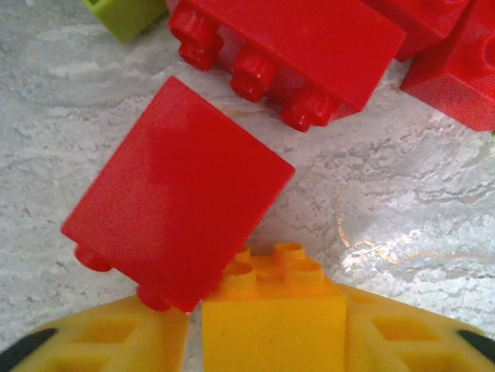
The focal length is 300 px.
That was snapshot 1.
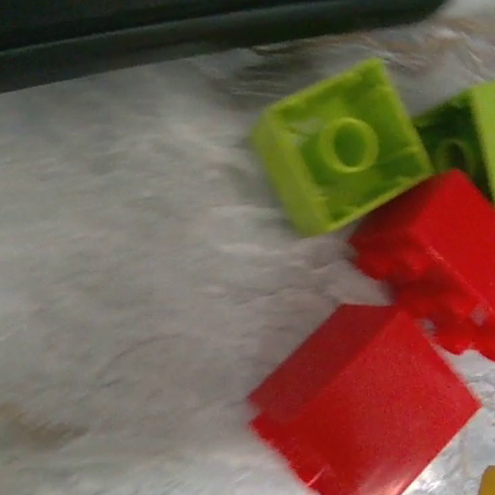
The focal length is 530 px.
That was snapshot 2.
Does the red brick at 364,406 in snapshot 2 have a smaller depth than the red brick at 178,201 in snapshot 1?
no

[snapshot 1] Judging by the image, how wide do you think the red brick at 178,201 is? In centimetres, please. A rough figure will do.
3 cm

